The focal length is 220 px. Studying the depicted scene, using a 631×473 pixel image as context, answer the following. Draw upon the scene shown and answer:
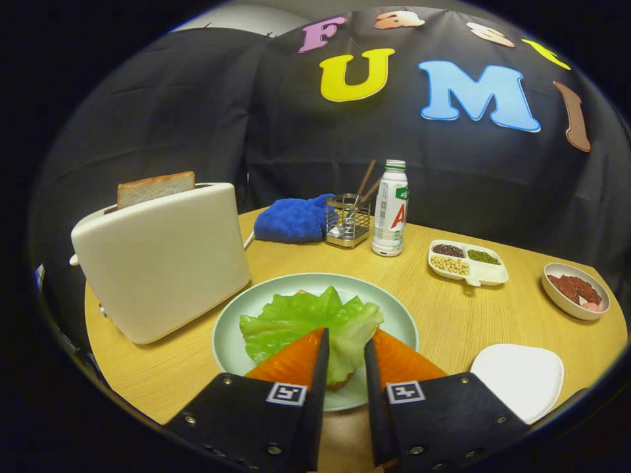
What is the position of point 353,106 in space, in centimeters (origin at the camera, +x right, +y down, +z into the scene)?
(10.2, -48.9, 57.4)

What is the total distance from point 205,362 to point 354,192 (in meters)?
0.65

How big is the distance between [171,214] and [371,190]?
0.38 m

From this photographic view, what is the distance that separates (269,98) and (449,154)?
0.80 m

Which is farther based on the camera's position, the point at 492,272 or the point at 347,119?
the point at 347,119

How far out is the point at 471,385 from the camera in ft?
0.15

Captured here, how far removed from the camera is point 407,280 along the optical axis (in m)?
0.31

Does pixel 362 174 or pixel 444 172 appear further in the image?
pixel 362 174

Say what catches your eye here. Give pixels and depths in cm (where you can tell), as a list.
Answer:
- white bottle [390, 210]: 36.0 cm
- pale green plate [226, 341]: 17.4 cm
- blue cloth [292, 220]: 46.0 cm
- round wooden table [447, 315]: 21.7 cm
- cream toaster [162, 262]

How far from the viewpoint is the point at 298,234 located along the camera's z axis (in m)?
0.45

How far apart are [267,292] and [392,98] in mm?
665

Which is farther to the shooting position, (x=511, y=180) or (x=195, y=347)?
(x=511, y=180)

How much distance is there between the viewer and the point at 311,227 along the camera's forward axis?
0.45m

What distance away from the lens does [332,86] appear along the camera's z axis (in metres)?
0.59

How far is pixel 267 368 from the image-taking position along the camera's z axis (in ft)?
0.28

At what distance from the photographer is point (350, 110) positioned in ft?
1.91

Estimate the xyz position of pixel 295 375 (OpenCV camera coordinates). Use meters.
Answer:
(-0.013, 0.074, 0.081)

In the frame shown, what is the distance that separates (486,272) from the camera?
277mm
